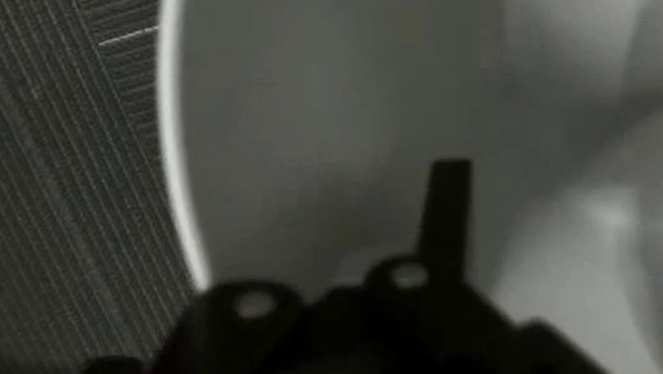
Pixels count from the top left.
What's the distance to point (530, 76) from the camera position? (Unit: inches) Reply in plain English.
The depth is 6.9 inches.

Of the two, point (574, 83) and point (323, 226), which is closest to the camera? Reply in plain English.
The nearer one is point (323, 226).

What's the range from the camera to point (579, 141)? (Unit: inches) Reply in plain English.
About 7.1 inches from the camera.

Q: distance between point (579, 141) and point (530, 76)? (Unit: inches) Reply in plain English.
They're about 0.7 inches apart.

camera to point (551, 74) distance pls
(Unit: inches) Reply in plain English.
The depth is 6.9 inches.

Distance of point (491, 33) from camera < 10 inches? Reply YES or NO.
YES

